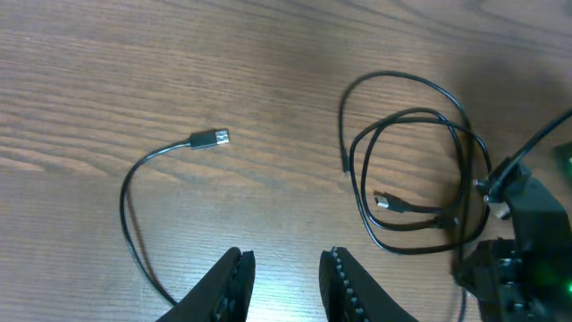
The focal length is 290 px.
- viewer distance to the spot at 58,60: 30.1 centimeters
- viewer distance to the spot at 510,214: 24.0 centimeters
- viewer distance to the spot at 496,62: 35.8 centimeters
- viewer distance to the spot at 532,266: 21.5 centimeters
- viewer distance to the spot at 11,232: 28.2 centimeters
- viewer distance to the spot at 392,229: 32.3 centimeters
